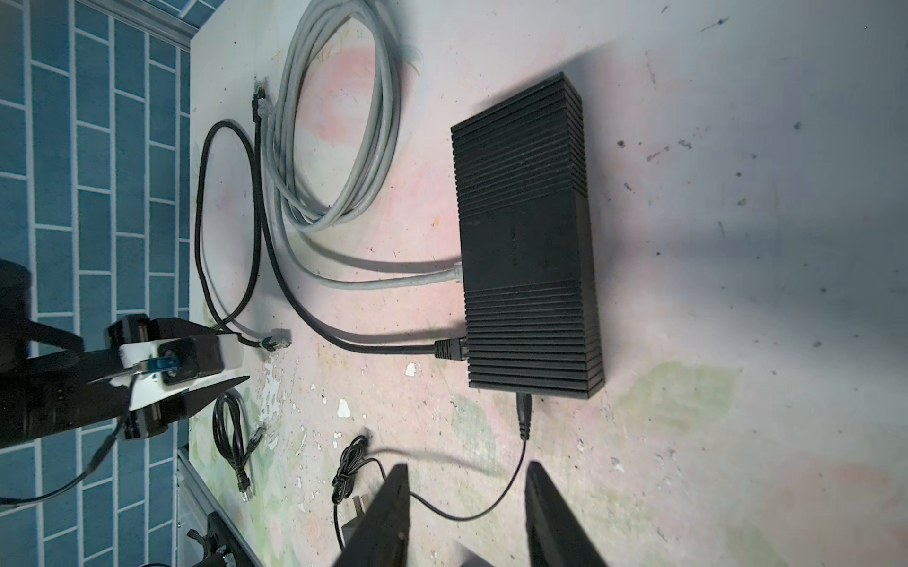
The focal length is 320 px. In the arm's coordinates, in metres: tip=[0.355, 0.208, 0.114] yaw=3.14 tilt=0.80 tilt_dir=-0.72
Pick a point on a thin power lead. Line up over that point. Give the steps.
Thin power lead: at (525, 417)
Where the gripper would land: (570, 399)
Offset right in the picture ≈ -0.019 m
Offset up in the picture ≈ -0.008 m
Picture right, in the arm's axes = (cos(yaw), sin(yaw)) = (cos(3.14), sin(3.14)) = (-1.000, 0.002)
Picture up, in the arm's axes = (-sin(yaw), cos(yaw)) = (-0.002, -1.000)
Move = offset right × picture right + offset up × picture up = -0.019 × (-1.000, 0.002) + (-0.008) × (-0.002, -1.000) = (0.019, 0.008) m
Goal = tip + move = (0.355, 0.208) + (0.019, 0.008) = (0.374, 0.216) m
Length of the move = √(0.019² + 0.008²) = 0.021 m
Lined up already (within 0.02 m)? 0.021 ≥ 0.02, so no
